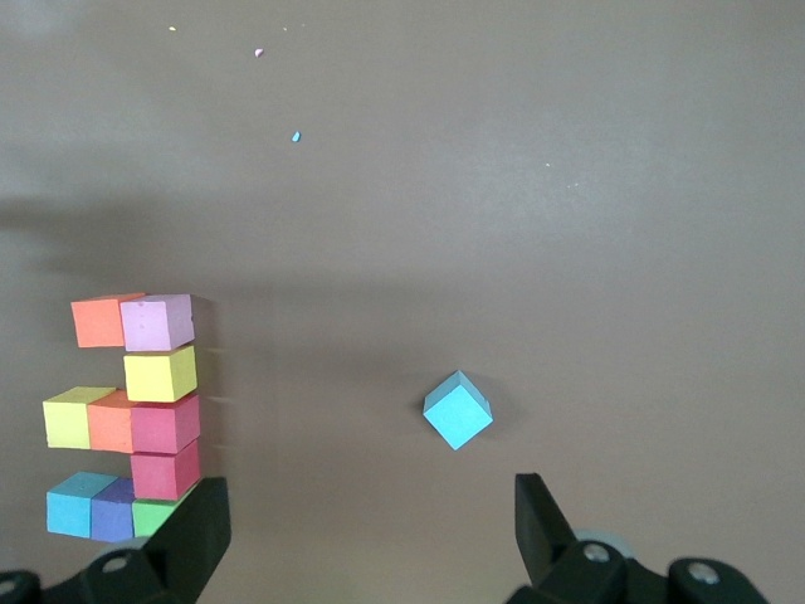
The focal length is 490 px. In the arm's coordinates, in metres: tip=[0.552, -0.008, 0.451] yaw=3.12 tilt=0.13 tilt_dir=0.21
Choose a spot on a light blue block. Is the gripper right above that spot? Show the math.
Light blue block: at (457, 408)
Spot straight below the gripper: (438, 299)
Error right in the image ≈ 0.026 m
Error up in the image ≈ -0.119 m
Image right, in the arm's axes = (cos(yaw), sin(yaw)) = (cos(3.12), sin(3.12)) = (-1.000, 0.022)
Image up, in the arm's axes = (-sin(yaw), cos(yaw)) = (-0.022, -1.000)
Move = error right · image right + error up · image up = 0.026 · (-1.000, 0.022) + (-0.119) · (-0.022, -1.000) = (-0.023, 0.120) m
Goal = tip + move = (0.552, -0.008) + (-0.023, 0.120) = (0.529, 0.112) m
Distance to move = √((-0.023)² + 0.120²) = 0.122 m
Lined up (within 0.02 m)? 0.122 ≥ 0.02, so no
